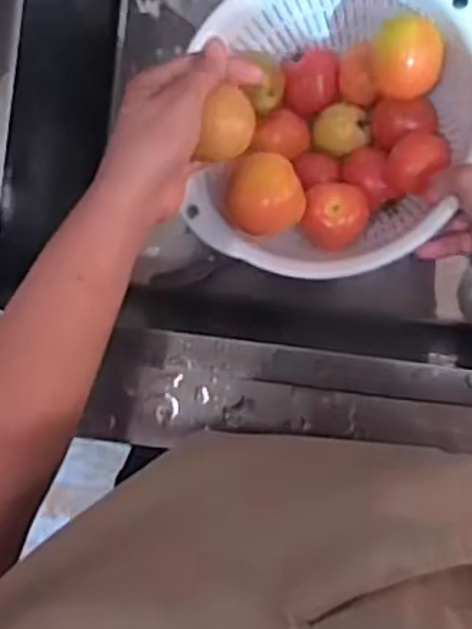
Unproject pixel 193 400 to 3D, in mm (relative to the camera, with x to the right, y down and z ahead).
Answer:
(-26, 53, 508)

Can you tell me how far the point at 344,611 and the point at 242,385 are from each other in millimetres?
282

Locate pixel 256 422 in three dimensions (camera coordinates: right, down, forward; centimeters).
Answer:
(1.3, 6.7, 51.0)

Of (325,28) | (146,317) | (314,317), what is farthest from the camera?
(314,317)

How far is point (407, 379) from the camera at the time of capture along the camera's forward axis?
1.631 feet

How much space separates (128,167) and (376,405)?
0.686ft

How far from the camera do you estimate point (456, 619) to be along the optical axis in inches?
8.75

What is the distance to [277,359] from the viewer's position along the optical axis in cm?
50.8

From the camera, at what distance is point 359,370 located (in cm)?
50.0

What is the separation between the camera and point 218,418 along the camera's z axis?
509 mm

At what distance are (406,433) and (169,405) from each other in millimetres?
147

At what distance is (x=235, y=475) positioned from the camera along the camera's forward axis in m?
0.302

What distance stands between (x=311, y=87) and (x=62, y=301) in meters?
0.313

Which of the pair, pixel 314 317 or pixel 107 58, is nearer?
pixel 107 58

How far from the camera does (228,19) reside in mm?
610

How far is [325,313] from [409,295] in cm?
8.3

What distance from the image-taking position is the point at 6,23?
0.513 m

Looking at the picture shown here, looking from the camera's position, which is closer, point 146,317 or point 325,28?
point 325,28

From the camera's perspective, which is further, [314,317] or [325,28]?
[314,317]

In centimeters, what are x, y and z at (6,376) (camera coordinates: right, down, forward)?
(-10.7, 2.8, 38.3)

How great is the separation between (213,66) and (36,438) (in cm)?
23.0

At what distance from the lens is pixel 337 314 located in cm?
80.0

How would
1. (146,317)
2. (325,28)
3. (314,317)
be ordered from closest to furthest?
(325,28) → (146,317) → (314,317)
